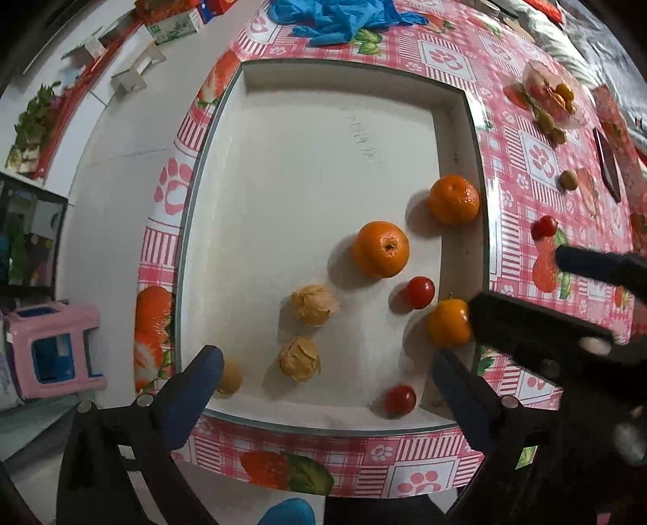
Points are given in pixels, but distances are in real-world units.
Prompt: Length of the straight line joining the spot at (417, 373) and the spot at (386, 300)?
Response: 6.5 centimeters.

Prompt: Work out how far the spot at (221, 151) is from the spot at (432, 114).
Response: 19.7 centimeters.

Prompt: Tell me the distance from the viewpoint to the spot at (221, 151).
Response: 17.1 centimeters.

Prompt: How far does the spot at (417, 373) lie from the point of view of this shot?
Response: 17.6 centimeters.

Prompt: Is the separation between the spot at (274, 218) and the camera under 10 centimeters? Answer yes or no.
Response: No.

Prompt: So is the spot at (386, 300) further from the camera than 10 centimeters, would you say? Answer yes or no.
Response: Yes.

Prompt: How much distance separates the camera from the spot at (432, 114)?
Response: 18.9 centimeters.

Prompt: What distance is the spot at (290, 172) from the camera at?
Response: 18.1 centimeters.

